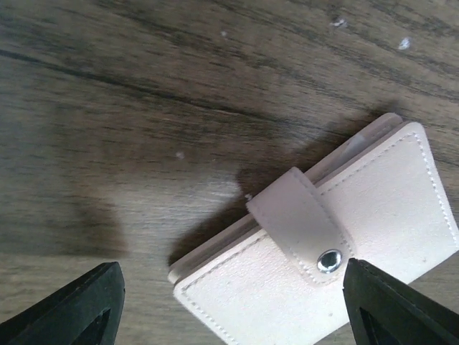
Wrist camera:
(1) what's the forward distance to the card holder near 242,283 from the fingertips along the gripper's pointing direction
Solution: 7 millimeters ahead.
